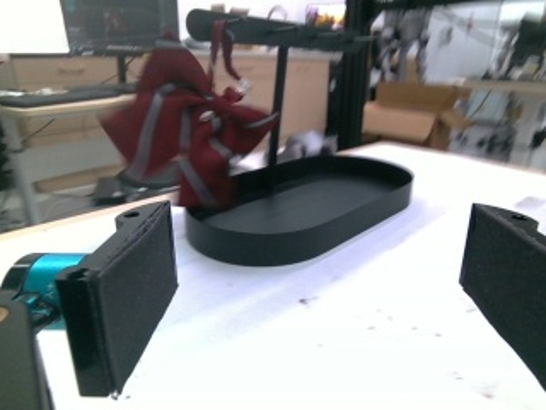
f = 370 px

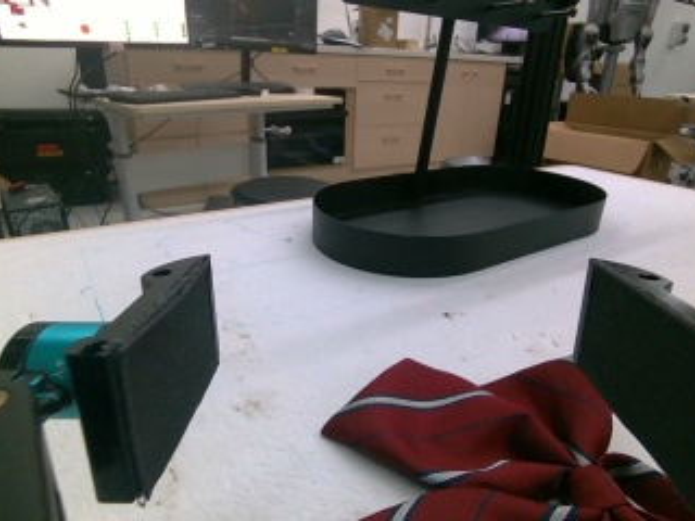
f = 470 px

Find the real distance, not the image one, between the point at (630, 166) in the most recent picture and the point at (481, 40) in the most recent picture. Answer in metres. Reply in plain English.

Looks like 1.73 m.

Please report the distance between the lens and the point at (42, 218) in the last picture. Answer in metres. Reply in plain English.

1.45 m from the camera.

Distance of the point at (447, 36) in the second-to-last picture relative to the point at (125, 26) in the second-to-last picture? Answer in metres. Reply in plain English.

They're about 3.28 m apart.

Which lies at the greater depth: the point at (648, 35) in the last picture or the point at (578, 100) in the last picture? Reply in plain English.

My answer is the point at (648, 35) in the last picture.

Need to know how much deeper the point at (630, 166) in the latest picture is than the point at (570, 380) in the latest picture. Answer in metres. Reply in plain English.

By about 1.78 m.

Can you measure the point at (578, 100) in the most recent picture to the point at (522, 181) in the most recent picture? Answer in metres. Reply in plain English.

About 2.22 m, straight-line.

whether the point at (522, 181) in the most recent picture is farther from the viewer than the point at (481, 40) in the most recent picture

No.

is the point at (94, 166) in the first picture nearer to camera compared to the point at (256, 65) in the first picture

Yes.

